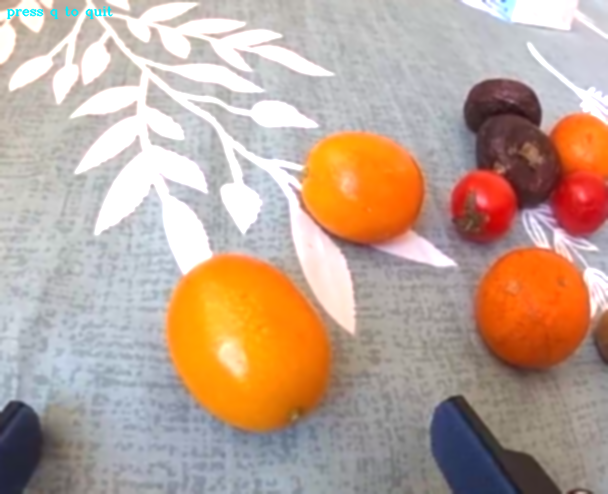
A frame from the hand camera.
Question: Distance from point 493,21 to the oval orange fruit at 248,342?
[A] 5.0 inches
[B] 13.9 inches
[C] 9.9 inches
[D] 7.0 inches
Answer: B

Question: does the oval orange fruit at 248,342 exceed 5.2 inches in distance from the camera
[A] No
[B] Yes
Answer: A

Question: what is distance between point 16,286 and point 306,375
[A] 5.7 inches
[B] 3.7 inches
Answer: B

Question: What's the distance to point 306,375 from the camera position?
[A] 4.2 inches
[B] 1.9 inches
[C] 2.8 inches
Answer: A

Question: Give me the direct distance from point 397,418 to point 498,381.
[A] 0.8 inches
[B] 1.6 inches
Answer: B

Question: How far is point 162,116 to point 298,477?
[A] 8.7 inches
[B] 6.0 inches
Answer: B

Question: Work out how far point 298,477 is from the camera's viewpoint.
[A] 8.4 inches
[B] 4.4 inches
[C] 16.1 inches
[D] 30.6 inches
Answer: B

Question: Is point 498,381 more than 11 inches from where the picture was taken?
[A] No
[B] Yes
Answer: A

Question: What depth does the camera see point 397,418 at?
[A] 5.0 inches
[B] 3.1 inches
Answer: A

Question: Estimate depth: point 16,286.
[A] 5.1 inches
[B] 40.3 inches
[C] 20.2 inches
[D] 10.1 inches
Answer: A

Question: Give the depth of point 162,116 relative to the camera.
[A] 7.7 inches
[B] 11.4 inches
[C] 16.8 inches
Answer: A

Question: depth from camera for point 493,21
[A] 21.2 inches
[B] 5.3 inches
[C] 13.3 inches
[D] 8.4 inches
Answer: C

